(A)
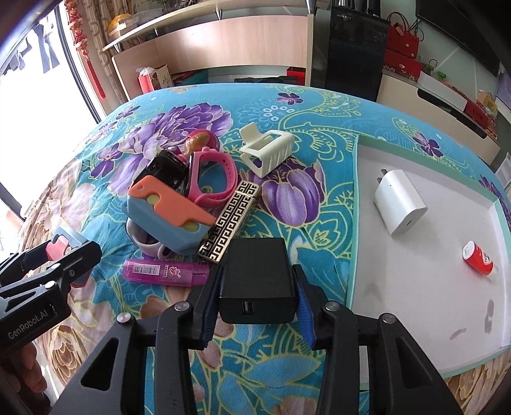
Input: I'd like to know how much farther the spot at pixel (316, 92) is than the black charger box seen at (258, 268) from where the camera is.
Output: Behind the black charger box seen at (258, 268), at a greater camera distance, sits the spot at pixel (316, 92), by 6.7 in.
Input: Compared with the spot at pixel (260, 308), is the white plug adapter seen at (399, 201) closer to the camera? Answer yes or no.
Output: No.
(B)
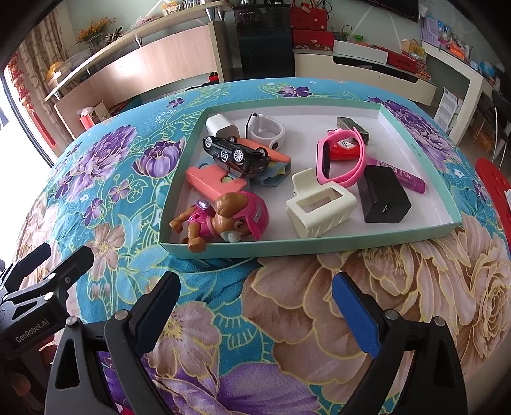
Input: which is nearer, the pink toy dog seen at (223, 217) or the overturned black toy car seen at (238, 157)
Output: Between the pink toy dog seen at (223, 217) and the overturned black toy car seen at (238, 157), the one closer to the camera is the pink toy dog.
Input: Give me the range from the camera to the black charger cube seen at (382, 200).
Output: The photo places the black charger cube seen at (382, 200) at a depth of 5.4 in.
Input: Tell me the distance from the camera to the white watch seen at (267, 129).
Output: The distance between the camera and the white watch seen at (267, 129) comes out to 9.7 in.
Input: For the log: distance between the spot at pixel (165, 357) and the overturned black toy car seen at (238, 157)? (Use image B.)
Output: Measured point to point, the spot at pixel (165, 357) and the overturned black toy car seen at (238, 157) are 7.0 in apart.
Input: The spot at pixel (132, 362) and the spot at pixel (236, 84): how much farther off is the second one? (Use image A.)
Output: Behind the spot at pixel (132, 362), at a greater camera distance, sits the spot at pixel (236, 84), by 11.3 in.
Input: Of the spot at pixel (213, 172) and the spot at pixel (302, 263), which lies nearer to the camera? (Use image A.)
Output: Checking the spot at pixel (213, 172) against the spot at pixel (302, 263), the one with less depth is the spot at pixel (302, 263).
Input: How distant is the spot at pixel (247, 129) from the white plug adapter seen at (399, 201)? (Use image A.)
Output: The 3D distance between the white plug adapter seen at (399, 201) and the spot at pixel (247, 129) comes to 6.3 in.
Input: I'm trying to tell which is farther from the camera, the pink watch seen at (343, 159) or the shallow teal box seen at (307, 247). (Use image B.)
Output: When the pink watch seen at (343, 159) and the shallow teal box seen at (307, 247) are compared by camera distance, the farther is the pink watch.
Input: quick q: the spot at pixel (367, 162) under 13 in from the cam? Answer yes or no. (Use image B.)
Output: Yes.
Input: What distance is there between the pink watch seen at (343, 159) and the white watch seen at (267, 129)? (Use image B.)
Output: The estimated distance from the white watch seen at (267, 129) to the pink watch seen at (343, 159) is 4.3 in.
